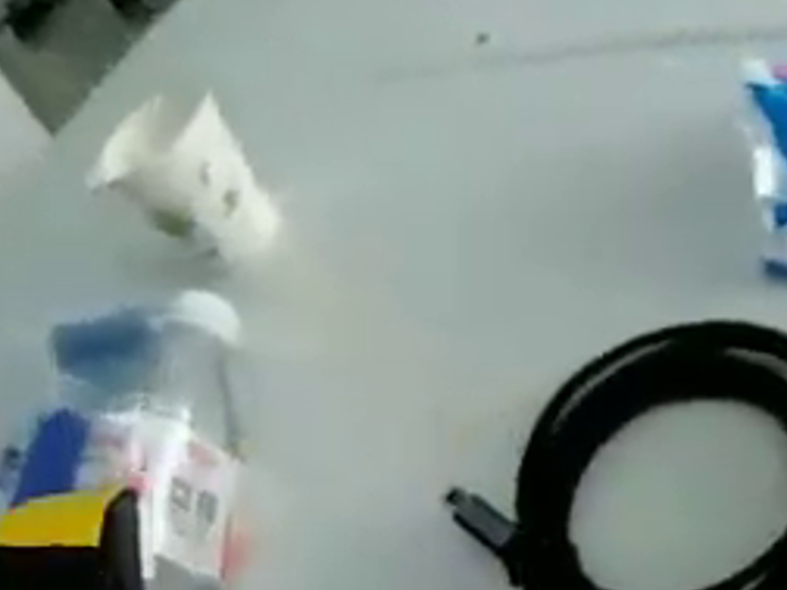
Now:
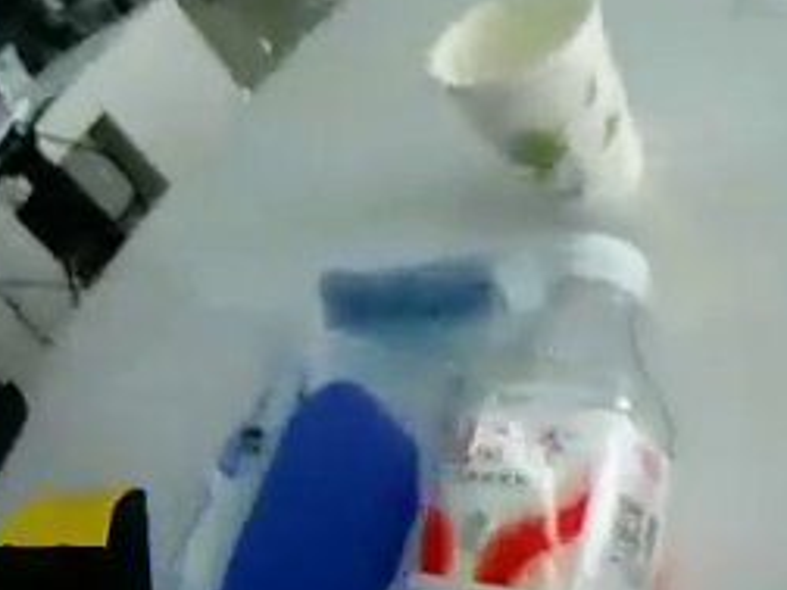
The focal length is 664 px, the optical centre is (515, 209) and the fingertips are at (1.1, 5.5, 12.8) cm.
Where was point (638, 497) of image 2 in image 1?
[187, 478]
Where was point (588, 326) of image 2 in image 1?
[181, 360]
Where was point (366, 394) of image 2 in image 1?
[78, 418]
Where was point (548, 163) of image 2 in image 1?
[185, 232]
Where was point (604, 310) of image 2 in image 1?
[194, 348]
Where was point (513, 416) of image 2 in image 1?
[121, 425]
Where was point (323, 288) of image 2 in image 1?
[54, 340]
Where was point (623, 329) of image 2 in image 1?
[211, 362]
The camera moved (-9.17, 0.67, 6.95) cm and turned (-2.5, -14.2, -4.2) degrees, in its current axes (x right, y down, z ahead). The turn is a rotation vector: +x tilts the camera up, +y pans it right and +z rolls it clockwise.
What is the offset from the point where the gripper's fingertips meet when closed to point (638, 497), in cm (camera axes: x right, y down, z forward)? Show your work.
In image 1: (187, 478)
Lens distortion: too large to triangulate
Depth ≈ 14.2 cm
Right of the camera ≈ 2.8 cm
Down from the camera ≈ 6.7 cm
From the fingertips = (right, down, depth) - fingertips = (2.8, 6.7, 14.2) - (1.1, 5.5, 12.8) = (1.7, 1.2, 1.4) cm
Between the fingers? maybe
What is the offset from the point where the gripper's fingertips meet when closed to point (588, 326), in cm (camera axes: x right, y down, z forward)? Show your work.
In image 1: (181, 360)
Lens distortion: too large to triangulate
Depth ≈ 18.7 cm
Right of the camera = (x - centre x) × depth / focal length = (588 - 515) × 18.7 / 664 = 2.1 cm
Down from the camera = (y - centre y) × depth / focal length = (326 - 209) × 18.7 / 664 = 3.3 cm
From the fingertips = (right, down, depth) - fingertips = (2.1, 3.3, 18.7) - (1.1, 5.5, 12.8) = (1.0, -2.2, 5.9) cm
Between the fingers? no
